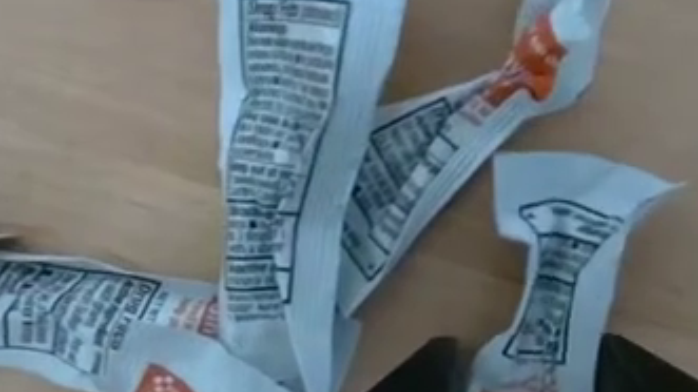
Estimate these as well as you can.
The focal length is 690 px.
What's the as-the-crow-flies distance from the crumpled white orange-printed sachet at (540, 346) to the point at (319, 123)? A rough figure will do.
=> 4 cm.
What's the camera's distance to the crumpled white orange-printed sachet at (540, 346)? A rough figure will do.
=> 9 cm.
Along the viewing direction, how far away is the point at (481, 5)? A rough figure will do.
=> 10 cm.
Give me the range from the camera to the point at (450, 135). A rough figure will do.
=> 10 cm.
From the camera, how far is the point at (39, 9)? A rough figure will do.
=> 11 cm.
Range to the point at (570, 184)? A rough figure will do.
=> 10 cm.
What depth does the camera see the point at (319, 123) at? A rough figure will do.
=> 10 cm.
